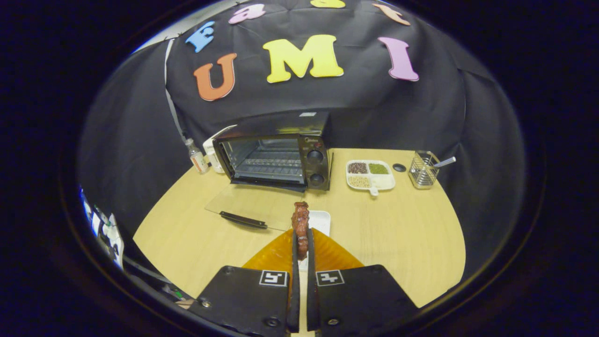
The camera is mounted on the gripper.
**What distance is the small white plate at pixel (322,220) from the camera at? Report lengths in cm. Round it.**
About 35 centimeters from the camera.

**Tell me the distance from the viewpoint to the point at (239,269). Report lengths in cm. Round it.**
Maybe 6 centimeters.

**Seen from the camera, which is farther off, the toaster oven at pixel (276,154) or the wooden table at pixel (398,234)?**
The toaster oven is farther.

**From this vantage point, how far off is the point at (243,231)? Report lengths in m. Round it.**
Depth: 0.36 meters.

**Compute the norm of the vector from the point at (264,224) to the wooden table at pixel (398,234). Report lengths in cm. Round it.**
roughly 33 centimeters

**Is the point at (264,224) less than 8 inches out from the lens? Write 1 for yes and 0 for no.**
0

